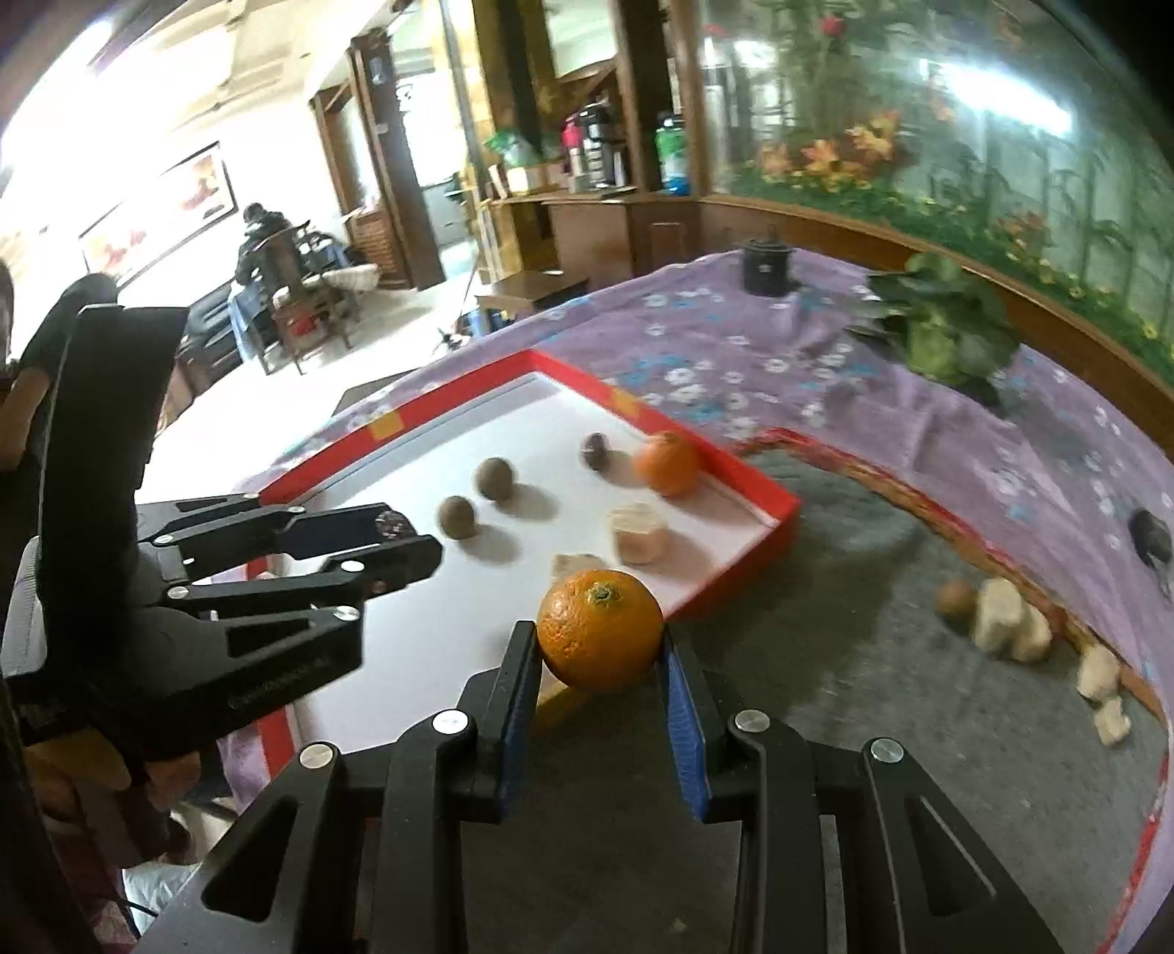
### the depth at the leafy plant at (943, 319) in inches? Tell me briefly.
Relative to the camera, the leafy plant at (943, 319) sits at a depth of 10.4 in.

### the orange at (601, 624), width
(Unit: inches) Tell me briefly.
The breadth of the orange at (601, 624) is about 1.2 in.

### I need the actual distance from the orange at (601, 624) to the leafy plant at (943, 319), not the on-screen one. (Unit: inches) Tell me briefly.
The Euclidean distance from the orange at (601, 624) to the leafy plant at (943, 319) measures 15.2 in.

